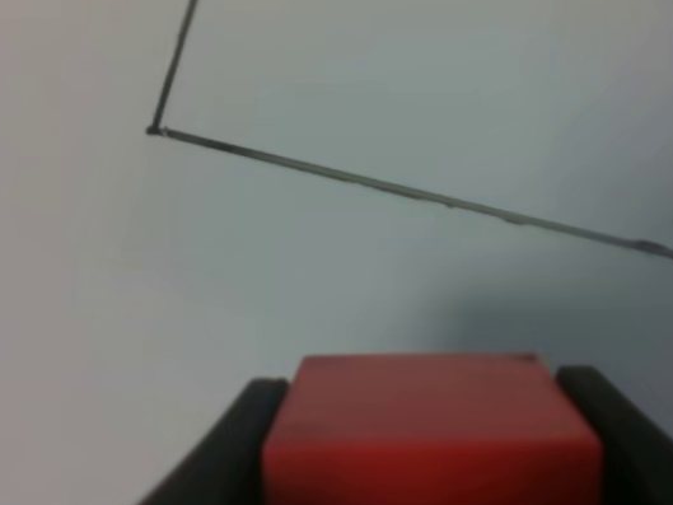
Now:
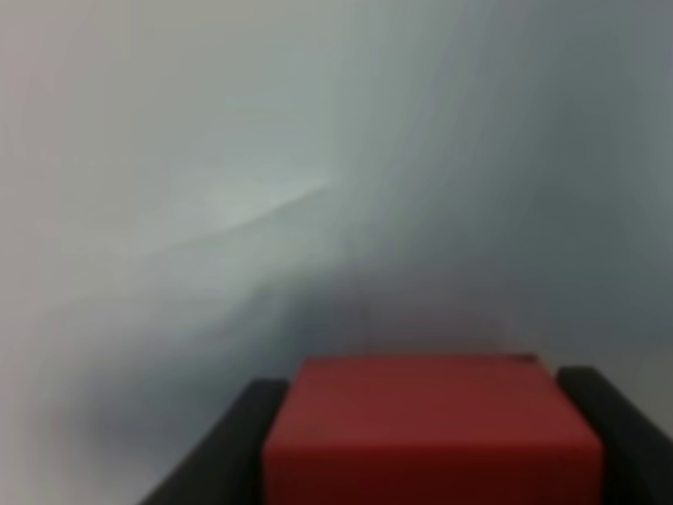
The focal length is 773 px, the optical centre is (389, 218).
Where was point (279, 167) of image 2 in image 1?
hidden
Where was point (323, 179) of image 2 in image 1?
hidden
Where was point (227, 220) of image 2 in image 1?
hidden
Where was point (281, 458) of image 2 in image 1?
moved
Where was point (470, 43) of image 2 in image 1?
[580, 311]
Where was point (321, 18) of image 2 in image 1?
[490, 283]
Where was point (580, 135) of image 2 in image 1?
[646, 379]
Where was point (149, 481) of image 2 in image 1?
on the gripper
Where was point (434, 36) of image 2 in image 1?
[558, 303]
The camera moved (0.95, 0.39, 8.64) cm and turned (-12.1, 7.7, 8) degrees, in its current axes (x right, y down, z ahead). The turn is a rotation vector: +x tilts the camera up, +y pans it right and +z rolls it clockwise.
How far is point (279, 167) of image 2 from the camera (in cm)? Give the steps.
In image 1: hidden, so can't triangulate
Depth by eye: about 13.4 cm
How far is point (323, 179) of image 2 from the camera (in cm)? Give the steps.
In image 1: hidden, so can't triangulate
Depth by eye: about 13.3 cm
